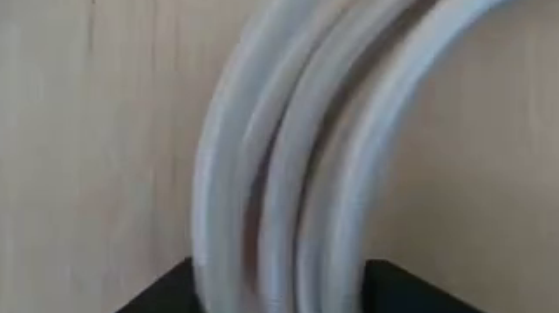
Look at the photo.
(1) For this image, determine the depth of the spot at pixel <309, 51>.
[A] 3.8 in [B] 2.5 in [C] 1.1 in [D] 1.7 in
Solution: [A]
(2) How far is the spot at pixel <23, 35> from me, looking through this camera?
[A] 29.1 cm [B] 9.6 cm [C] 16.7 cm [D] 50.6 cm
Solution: [B]
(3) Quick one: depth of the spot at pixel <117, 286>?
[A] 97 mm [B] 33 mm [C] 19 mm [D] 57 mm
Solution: [A]
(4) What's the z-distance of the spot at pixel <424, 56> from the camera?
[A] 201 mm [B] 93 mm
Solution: [B]
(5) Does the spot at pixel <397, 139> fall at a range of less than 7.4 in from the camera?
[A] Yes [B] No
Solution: [A]
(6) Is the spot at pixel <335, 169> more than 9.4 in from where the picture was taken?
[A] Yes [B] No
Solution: [B]
